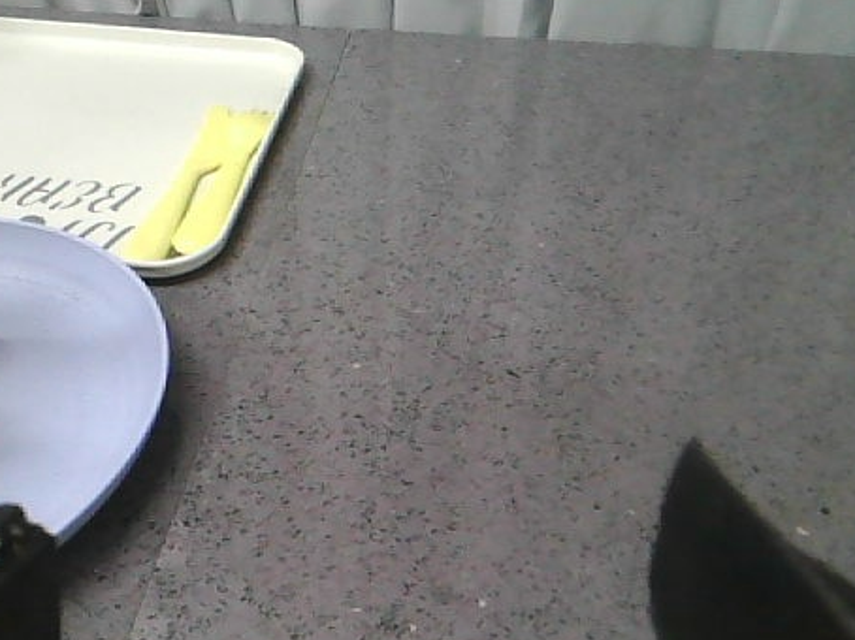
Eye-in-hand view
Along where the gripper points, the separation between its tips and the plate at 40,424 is 23.6 centimetres.
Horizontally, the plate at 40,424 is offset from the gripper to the left.
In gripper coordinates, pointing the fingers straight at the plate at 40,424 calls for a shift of 12.1 centimetres left and 10.4 centimetres down.
